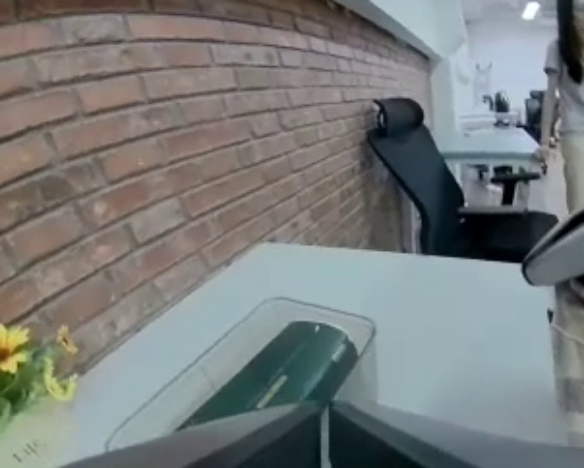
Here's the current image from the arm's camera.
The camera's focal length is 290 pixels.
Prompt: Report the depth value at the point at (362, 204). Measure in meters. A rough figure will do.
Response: 1.23 m

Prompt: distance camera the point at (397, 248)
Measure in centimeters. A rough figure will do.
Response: 168 cm

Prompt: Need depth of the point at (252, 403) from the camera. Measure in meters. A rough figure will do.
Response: 0.19 m

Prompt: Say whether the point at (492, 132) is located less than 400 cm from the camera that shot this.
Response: yep

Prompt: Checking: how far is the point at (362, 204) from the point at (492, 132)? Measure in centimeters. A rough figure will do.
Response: 142 cm

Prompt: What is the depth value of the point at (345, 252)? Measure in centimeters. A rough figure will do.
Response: 59 cm

